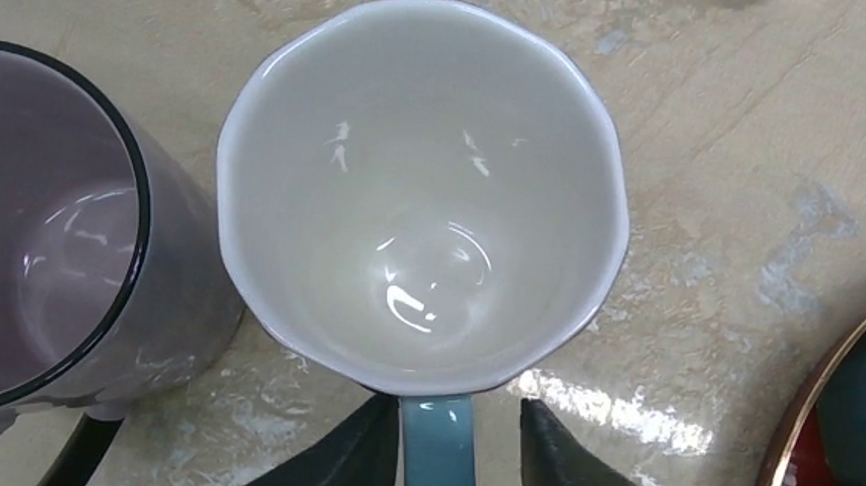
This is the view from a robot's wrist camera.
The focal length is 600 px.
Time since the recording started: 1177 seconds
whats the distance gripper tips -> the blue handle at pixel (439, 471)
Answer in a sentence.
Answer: The fingertips are 3 cm from the blue handle at pixel (439, 471).
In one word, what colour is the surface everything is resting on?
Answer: Beige
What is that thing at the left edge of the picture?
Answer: It's a purple-tinted cup with a dark rim.
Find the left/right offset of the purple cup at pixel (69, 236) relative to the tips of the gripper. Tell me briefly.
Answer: 15 cm to the left.
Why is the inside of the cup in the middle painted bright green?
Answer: It isn't green; it's white.
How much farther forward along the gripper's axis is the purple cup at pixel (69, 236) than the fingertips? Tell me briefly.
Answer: Estimated 9 cm.
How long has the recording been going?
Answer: 1177 seconds
